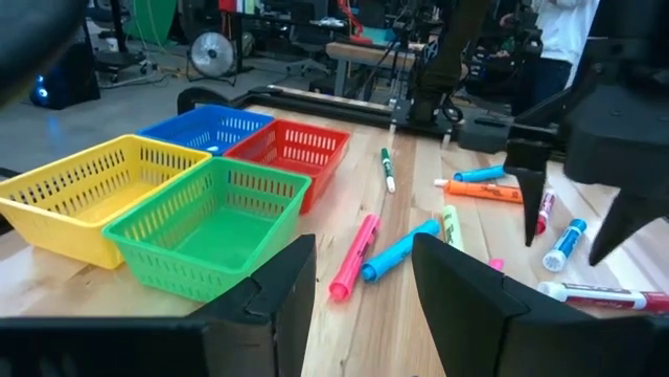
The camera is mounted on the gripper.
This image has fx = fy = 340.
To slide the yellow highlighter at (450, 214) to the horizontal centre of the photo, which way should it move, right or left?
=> left
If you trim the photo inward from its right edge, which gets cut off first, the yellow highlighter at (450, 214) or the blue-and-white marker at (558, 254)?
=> the blue-and-white marker
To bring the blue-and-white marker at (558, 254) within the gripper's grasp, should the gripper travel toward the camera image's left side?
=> no
